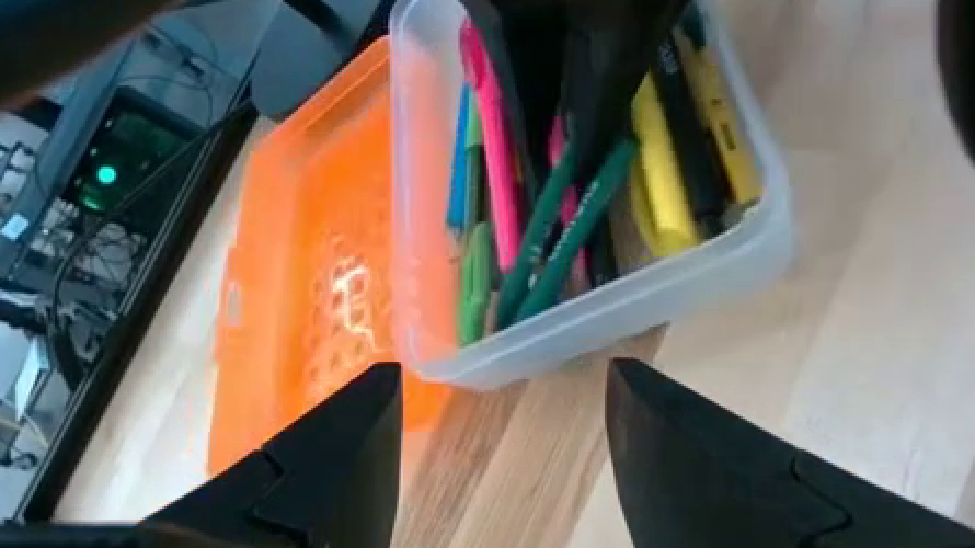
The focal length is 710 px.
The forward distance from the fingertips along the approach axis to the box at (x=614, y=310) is 4 inches.
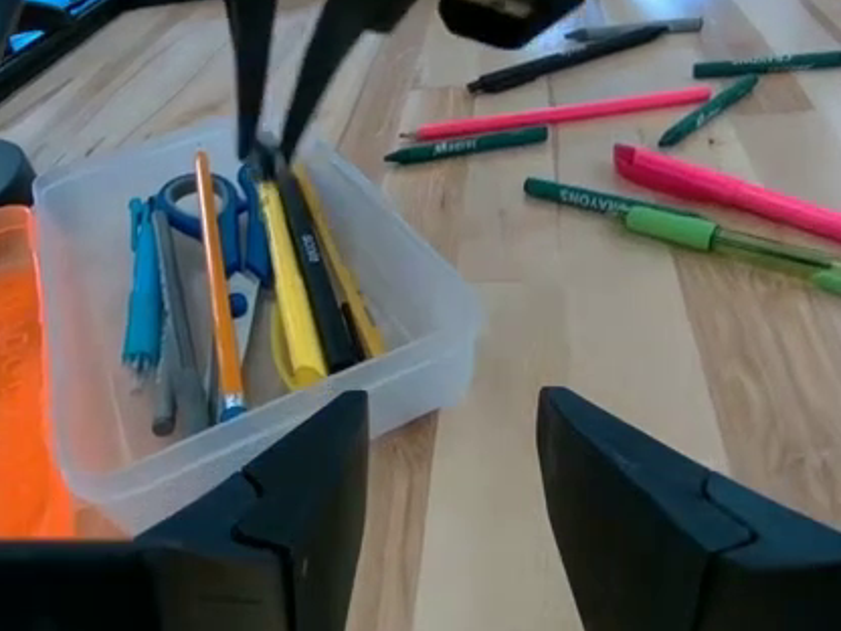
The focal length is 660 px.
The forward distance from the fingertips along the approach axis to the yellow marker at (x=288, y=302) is 5 inches.
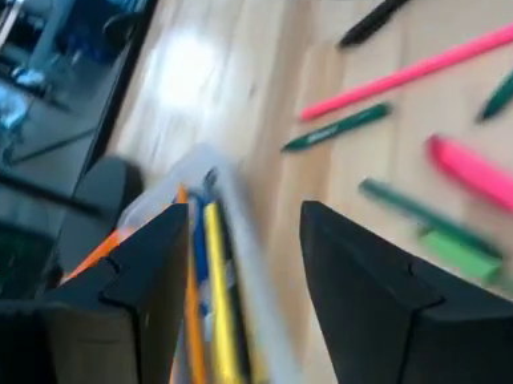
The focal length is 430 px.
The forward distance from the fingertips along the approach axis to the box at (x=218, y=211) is 8 inches.
